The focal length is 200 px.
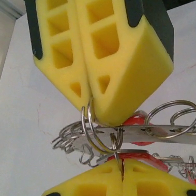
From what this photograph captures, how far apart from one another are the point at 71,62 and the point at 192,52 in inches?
10.54

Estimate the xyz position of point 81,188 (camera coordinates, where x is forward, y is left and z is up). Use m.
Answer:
(0.071, 0.005, -0.031)

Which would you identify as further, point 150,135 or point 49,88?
point 49,88

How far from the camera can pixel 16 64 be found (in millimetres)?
648

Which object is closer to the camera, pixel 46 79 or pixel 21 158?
pixel 21 158

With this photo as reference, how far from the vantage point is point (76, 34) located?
0.253 feet

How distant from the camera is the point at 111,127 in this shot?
9.0 cm

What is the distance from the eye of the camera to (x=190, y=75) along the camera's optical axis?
0.943 feet

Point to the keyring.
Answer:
(187, 130)

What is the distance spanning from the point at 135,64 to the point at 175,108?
0.24 meters

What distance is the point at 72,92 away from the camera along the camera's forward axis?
0.257 feet

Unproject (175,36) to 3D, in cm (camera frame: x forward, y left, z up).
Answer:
(32.7, -13.1, 10.4)

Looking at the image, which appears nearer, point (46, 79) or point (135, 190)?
point (135, 190)

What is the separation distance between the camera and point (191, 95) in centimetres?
27.7

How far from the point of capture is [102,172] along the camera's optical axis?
0.258ft

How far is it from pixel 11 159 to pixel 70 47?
1.553 feet

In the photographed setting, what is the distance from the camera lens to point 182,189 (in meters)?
0.06

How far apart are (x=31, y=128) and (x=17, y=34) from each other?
0.40 metres
